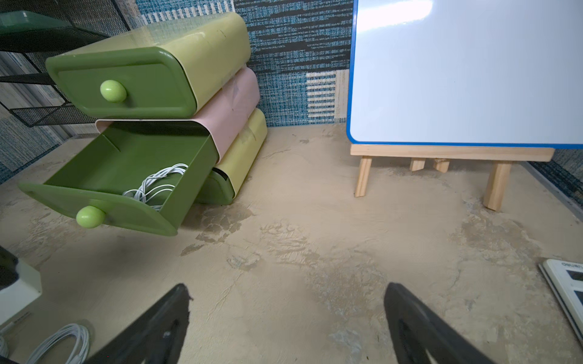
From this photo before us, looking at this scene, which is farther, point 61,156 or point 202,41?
point 61,156

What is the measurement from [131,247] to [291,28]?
493 mm

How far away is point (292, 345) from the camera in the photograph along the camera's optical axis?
0.699ft

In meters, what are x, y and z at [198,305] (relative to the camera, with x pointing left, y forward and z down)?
(0.110, 0.251, 0.143)

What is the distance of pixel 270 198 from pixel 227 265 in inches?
4.93

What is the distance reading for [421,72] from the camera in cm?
25.5

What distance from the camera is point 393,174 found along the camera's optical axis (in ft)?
1.207

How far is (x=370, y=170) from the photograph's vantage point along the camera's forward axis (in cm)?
38.1

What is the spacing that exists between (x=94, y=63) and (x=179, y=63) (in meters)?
0.108

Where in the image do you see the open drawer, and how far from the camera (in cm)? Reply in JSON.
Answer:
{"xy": [136, 148], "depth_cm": 36.3}

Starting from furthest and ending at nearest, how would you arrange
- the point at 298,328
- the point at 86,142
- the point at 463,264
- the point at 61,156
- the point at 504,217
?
the point at 86,142, the point at 61,156, the point at 504,217, the point at 463,264, the point at 298,328

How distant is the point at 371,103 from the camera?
0.916ft

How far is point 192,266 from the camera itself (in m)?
0.289

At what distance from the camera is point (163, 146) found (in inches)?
14.02

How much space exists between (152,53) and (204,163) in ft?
0.409

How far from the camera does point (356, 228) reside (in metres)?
0.301

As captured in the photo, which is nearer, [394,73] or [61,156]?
[394,73]

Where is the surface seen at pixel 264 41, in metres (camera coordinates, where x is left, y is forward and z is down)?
(0.053, 0.462, -0.293)
